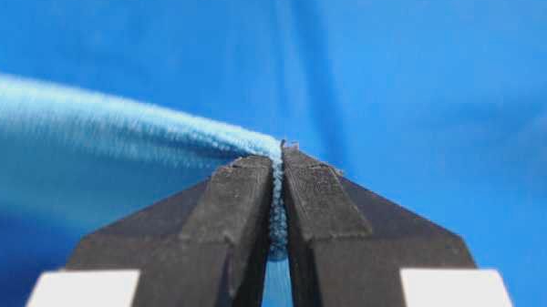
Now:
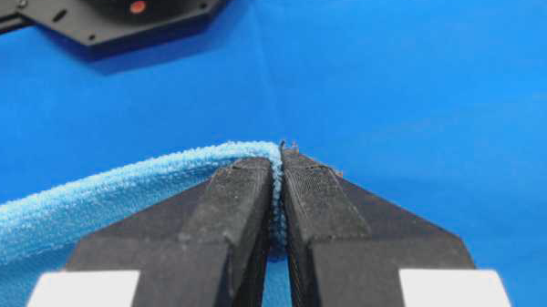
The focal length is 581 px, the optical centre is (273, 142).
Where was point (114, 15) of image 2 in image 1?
out of view
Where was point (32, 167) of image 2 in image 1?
out of view
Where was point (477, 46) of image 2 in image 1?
out of view
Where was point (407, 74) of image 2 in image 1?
out of view
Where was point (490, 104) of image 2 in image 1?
out of view
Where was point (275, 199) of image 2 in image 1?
moved
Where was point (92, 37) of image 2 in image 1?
out of view
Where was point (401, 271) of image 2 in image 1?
on the gripper
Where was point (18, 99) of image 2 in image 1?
out of view
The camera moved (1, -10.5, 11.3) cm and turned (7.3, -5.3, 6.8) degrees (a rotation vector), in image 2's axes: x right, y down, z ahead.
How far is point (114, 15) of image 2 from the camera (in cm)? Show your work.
Same point in image 1: out of view, so can't triangulate
Depth ≈ 33.6 cm
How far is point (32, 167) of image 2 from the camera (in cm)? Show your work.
Same point in image 1: out of view, so can't triangulate
Depth ≈ 29.4 cm
